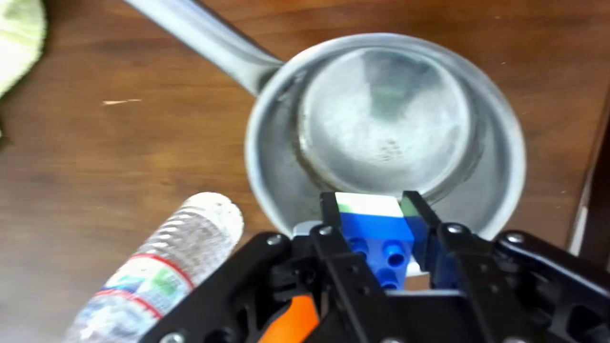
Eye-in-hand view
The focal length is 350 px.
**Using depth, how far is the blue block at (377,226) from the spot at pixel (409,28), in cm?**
Looks like 14.2 cm.

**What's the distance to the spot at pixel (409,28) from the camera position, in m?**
I'd estimate 0.224 m.

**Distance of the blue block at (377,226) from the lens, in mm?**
Close to 150 mm.

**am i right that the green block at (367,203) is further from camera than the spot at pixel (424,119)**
No.

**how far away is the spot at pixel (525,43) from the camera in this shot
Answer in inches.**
The camera is 8.3 in from the spot at pixel (525,43).

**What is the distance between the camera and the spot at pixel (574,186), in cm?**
Roughly 24.7 cm from the viewpoint.

